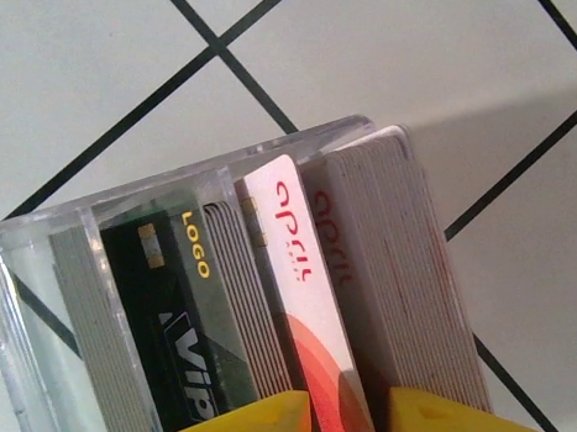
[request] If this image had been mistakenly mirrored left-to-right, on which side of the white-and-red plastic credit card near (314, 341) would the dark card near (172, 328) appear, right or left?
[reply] Right.
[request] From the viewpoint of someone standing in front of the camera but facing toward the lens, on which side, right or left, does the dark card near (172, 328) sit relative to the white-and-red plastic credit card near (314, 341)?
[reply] Right.
